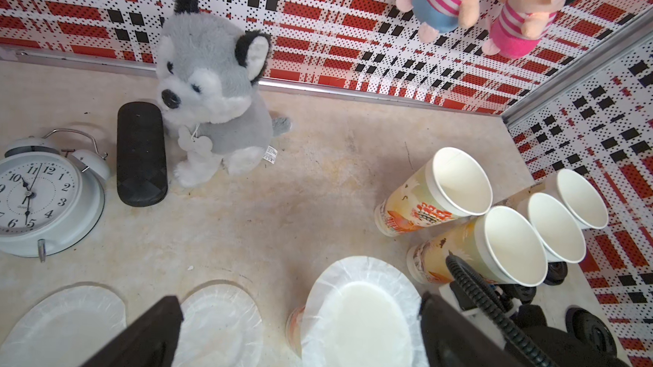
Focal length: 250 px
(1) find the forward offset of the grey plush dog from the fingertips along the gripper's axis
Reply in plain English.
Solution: Approx. 21 centimeters.
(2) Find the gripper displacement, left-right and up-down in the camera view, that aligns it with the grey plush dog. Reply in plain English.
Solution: I'd say 9 centimeters left and 3 centimeters up.
